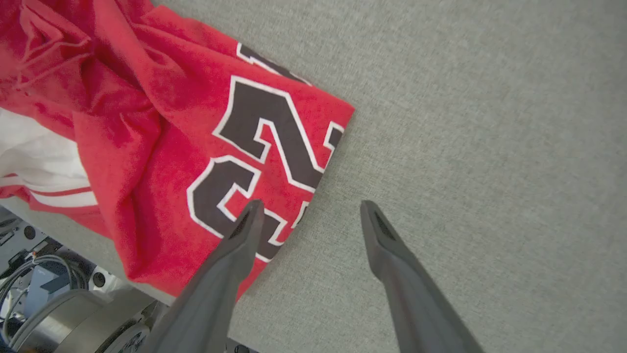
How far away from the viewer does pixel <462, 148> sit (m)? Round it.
The camera is 0.15 meters from pixel <462, 148>.
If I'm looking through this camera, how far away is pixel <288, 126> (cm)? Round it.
13 centimeters or so.
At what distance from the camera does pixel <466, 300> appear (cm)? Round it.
The camera is 16 centimeters from pixel <466, 300>.
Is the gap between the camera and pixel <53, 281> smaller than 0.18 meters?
no
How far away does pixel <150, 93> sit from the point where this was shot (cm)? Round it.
Maybe 12 centimeters.
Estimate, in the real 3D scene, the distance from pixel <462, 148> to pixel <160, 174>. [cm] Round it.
About 18 centimeters, straight-line.
